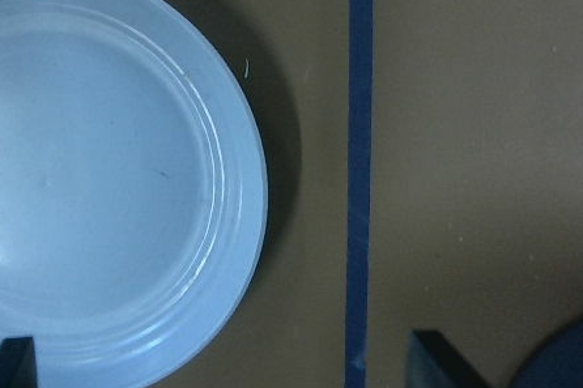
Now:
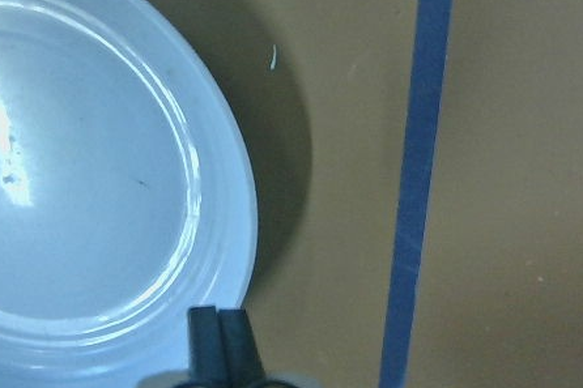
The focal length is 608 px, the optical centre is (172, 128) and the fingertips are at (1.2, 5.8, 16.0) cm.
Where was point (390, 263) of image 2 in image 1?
[345, 236]
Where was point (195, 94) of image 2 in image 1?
[207, 91]
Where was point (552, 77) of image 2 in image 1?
[448, 74]
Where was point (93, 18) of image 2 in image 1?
[126, 33]
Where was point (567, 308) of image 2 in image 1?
[484, 263]
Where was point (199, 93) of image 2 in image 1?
[212, 89]
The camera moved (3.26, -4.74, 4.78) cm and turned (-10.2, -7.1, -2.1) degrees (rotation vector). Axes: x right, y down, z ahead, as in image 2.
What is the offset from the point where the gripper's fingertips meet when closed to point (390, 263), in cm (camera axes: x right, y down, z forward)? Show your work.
Match in image 1: (345, 236)
Lens distortion: small
Without the rotation = (345, 236) rotated by (10.2, 7.1, 2.1) degrees = (424, 137)
Shift in y = 137 - 263 = -126 px
Pixels from centre = 137 - 128 = 9 px
Depth = (focal length · move down - pixels from centre · move ahead) / shift = (608 · (-4.74) - 9 · 4.78) / (-126) = (-2881.92 - 43.02) / (-126) = -2924.94 / (-126) = 23.2 cm
Right of the camera = (x - centre x) · depth / focal length = (390 - 172) · 23.2 / 608 = 8.3 cm
Down from the camera = (y - centre y) · depth / focal length = (263 - 128) · 23.2 / 608 = 5.2 cm
Offset = (right, down, depth) - fingertips = (8.3, 5.2, 23.2) - (1.2, 5.8, 16.0) = (7.1, -0.6, 7.2) cm
Between the fingers? no
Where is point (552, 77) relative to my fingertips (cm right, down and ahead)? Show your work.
Match in image 1: (448, 74)
Lens distortion: small
Without the rotation = (448, 74) rotated by (10.2, 7.1, 2.1) degrees = (560, -33)
Shift in y = -33 - 77 = -110 px
Pixels from centre = -33 - 128 = -161 px
Depth = (focal length · move down - pixels from centre · move ahead) / shift = (608 · (-4.74) - (-161) · 4.78) / (-110) = (-2881.92 - (-769.58)) / (-110) = -2112.34 / (-110) = 19.2 cm
Right of the camera = (x - centre x) · depth / focal length = (552 - 172) · 19.2 / 608 = 12.0 cm
Down from the camera = (y - centre y) · depth / focal length = (77 - 128) · 19.2 / 608 = -1.6 cm
Offset = (right, down, depth) - fingertips = (12.0, -1.6, 19.2) - (1.2, 5.8, 16.0) = (10.8, -7.4, 3.2) cm
Between the fingers? no
